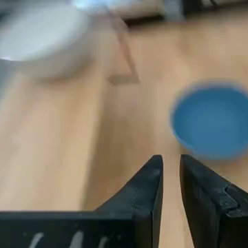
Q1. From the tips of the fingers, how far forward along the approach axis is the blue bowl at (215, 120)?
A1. 11.5 inches.

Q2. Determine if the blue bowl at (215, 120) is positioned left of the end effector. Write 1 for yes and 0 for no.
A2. 0

